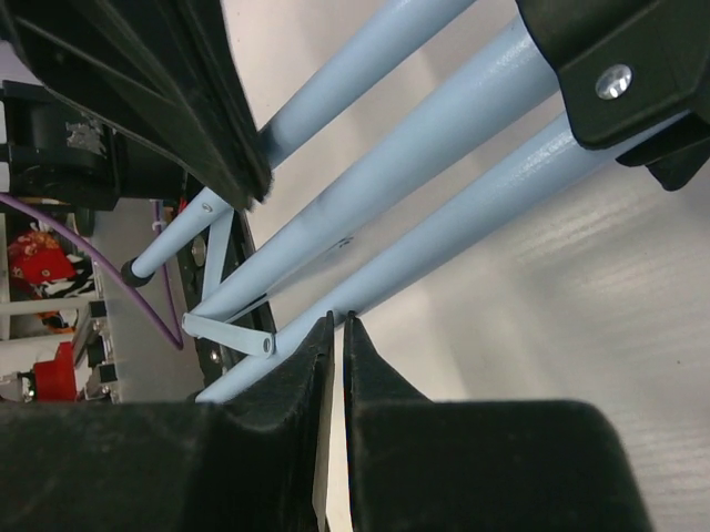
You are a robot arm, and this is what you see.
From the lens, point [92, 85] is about 0.142 meters away.
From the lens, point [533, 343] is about 0.176 meters away.
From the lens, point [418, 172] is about 0.114 meters away.
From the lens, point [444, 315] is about 0.209 meters away.
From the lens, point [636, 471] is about 0.149 meters away.
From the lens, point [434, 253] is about 0.119 meters away.
